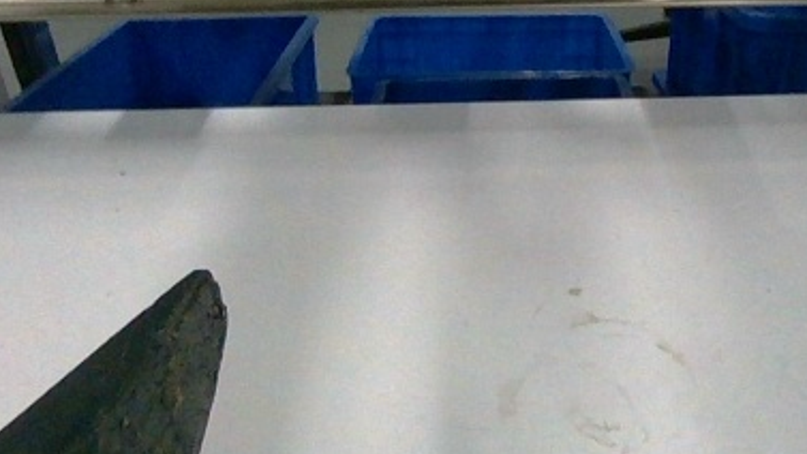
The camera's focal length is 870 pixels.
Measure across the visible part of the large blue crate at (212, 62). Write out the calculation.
Real size ≈ 35.3 cm
Endpoints: (60, 66), (312, 61)
Size in the image = √((312 − 60)² + (66 − 61)²) = 252 px
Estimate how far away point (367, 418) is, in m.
0.338
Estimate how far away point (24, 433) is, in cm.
7.3
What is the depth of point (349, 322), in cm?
38.4
